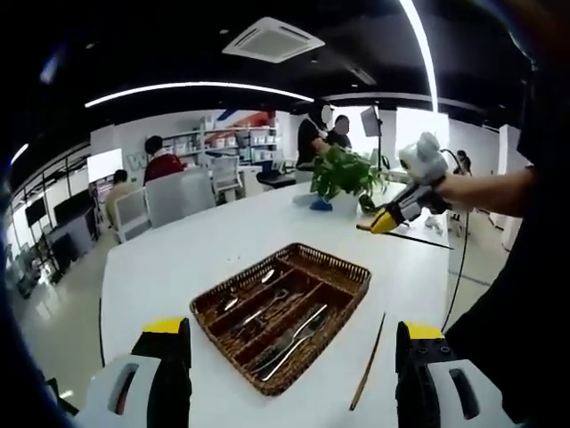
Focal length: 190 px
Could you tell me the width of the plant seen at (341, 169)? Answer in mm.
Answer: ~298 mm
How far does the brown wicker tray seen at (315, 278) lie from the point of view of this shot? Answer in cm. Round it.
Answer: ~41 cm
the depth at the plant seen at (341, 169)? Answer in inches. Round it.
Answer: ~30 in
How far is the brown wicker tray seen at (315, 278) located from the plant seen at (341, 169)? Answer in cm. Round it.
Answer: ~53 cm
